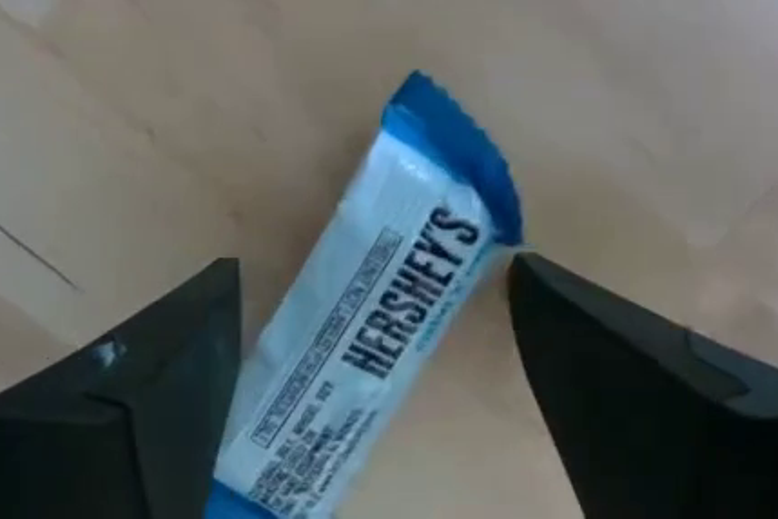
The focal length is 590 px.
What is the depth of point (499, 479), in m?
0.118
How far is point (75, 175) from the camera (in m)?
0.115
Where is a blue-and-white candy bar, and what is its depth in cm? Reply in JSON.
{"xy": [367, 331], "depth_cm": 10.1}
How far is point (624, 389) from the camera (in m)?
0.074
